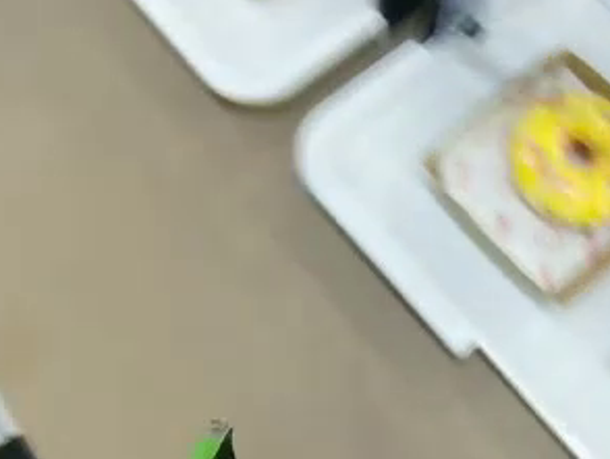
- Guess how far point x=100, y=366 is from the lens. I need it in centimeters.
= 48.3
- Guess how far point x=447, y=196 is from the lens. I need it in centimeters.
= 48.3
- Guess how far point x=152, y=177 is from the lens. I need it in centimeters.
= 52.3
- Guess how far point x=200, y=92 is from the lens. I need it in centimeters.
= 54.2
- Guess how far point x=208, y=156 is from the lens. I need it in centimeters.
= 52.5
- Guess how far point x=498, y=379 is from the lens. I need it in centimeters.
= 45.6
